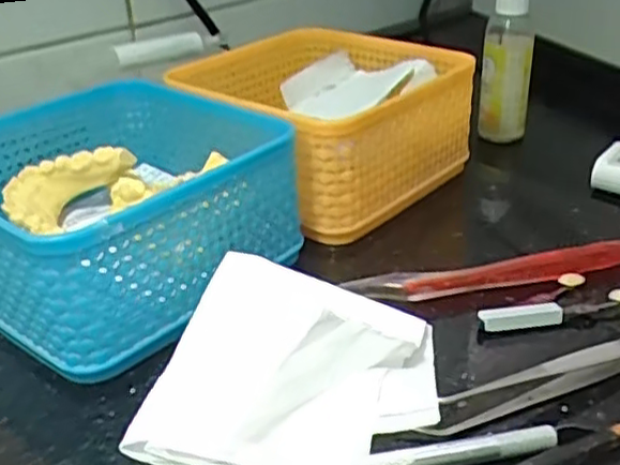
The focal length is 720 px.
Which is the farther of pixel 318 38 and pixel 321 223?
pixel 318 38

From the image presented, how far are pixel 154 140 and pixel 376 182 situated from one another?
125 millimetres

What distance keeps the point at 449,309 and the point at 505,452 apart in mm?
86

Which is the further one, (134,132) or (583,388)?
(134,132)

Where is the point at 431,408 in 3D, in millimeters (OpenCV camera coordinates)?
(39, 57, 232)

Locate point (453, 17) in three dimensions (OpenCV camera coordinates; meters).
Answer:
(0.148, -0.221, 0.741)

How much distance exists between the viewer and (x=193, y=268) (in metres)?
0.289

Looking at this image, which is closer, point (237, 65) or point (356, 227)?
point (356, 227)

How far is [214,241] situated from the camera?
29.2 cm

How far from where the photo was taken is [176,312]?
28.6cm

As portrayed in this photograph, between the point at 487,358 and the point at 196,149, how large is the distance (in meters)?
0.185

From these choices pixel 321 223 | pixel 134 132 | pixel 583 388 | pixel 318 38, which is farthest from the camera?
pixel 318 38

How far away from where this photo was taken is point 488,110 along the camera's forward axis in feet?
1.600

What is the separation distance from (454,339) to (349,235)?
8.4 cm

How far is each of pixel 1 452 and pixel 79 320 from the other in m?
0.049

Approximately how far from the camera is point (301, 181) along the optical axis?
337mm

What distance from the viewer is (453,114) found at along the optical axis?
0.382 meters

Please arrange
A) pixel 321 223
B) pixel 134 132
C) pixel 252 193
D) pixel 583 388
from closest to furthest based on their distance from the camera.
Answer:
pixel 583 388 < pixel 252 193 < pixel 321 223 < pixel 134 132

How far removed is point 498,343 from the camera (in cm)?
28.2

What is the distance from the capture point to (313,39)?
43.7cm

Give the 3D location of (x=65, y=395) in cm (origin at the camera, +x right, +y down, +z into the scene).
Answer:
(-8.9, 6.0, 26.9)

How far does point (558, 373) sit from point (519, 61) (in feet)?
0.888

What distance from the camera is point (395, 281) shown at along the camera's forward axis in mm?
305
